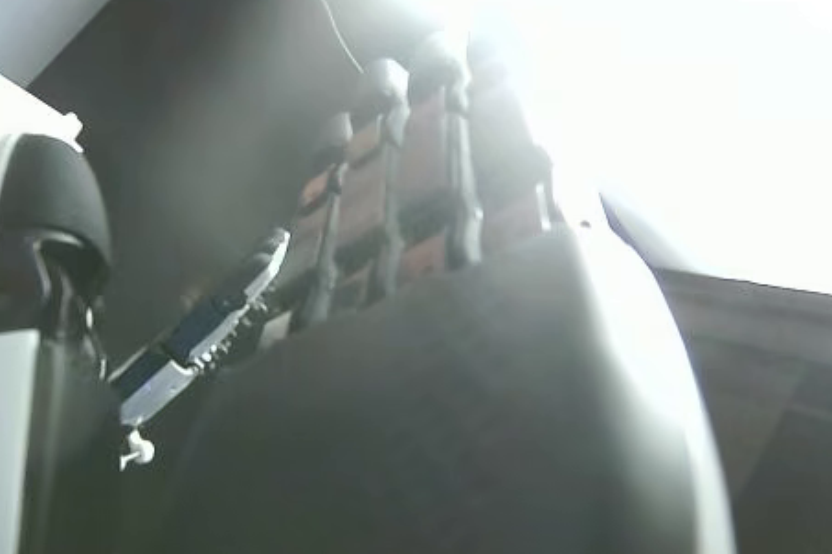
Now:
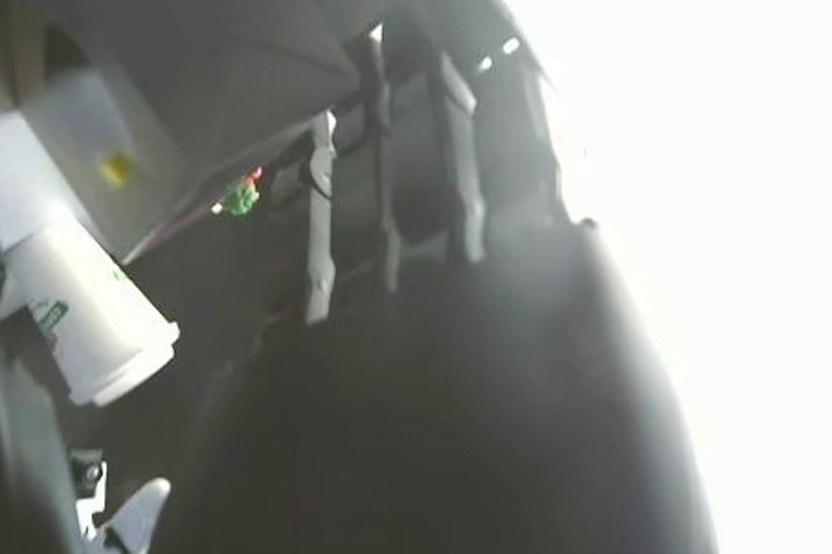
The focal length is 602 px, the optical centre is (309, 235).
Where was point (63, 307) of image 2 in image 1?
out of view
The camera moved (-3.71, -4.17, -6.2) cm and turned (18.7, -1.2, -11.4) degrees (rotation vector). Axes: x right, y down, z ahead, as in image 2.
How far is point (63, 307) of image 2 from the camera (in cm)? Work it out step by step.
In image 1: out of view, so can't triangulate
Estimated depth: about 40.5 cm
